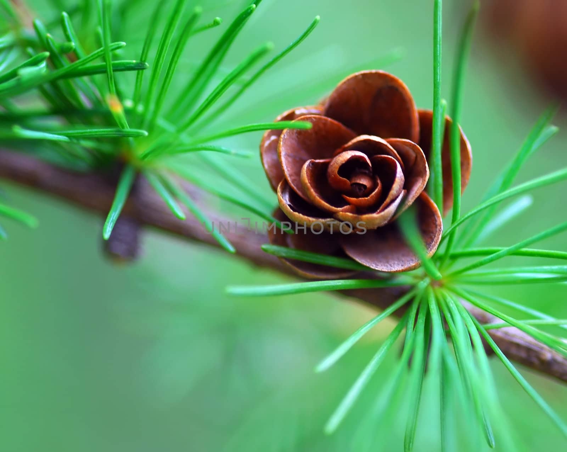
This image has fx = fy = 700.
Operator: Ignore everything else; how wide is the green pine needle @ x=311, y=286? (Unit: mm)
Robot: 1 mm
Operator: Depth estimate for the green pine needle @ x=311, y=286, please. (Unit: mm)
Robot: 66 mm
